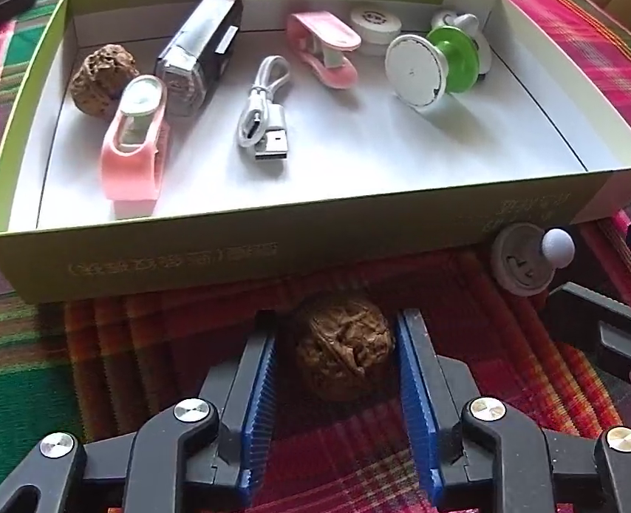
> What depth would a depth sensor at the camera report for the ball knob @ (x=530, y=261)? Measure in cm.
13.7 cm.
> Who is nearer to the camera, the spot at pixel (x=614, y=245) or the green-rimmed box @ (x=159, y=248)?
The green-rimmed box @ (x=159, y=248).
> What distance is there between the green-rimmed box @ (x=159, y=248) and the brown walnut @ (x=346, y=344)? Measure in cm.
5.1 cm.
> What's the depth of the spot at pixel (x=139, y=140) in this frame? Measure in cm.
13.6 cm.
